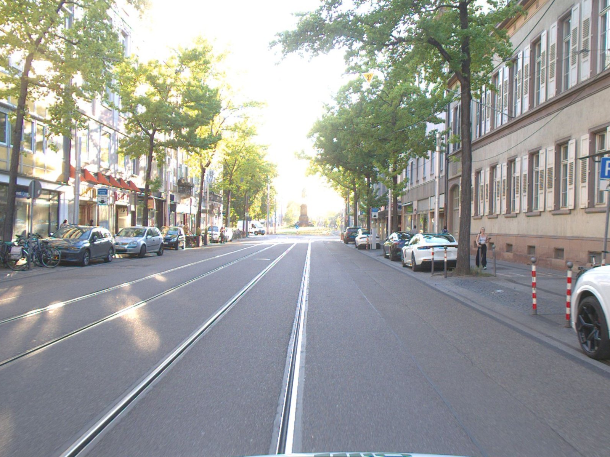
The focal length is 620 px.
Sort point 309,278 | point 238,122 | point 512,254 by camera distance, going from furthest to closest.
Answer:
point 238,122, point 512,254, point 309,278

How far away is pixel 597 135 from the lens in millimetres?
20065

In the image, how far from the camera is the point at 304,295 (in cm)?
1411

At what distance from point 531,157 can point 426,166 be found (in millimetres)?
24931

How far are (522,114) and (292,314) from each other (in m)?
19.3

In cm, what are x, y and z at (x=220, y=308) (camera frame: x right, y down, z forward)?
(-155, 140, 1138)

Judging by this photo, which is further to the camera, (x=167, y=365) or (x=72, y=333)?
(x=72, y=333)

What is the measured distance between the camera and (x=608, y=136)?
745 inches

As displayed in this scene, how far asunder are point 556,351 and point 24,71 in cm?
1862

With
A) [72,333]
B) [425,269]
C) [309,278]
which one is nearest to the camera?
[72,333]

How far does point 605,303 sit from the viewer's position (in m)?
7.50

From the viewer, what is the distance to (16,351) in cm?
757

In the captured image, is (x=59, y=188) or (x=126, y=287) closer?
(x=126, y=287)

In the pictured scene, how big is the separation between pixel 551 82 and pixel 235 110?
3531 centimetres

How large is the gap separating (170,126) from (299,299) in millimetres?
24059

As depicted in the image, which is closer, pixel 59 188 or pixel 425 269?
pixel 425 269

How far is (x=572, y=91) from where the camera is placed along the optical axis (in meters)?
21.4

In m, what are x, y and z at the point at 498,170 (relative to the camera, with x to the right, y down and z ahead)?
(9.62, -2.76, 30.14)

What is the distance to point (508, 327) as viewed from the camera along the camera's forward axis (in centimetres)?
1001

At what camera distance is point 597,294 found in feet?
25.7

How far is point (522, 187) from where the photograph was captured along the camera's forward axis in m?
26.8

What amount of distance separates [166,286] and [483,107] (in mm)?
23102

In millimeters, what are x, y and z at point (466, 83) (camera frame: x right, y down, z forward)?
(5393, -4616, 20352)
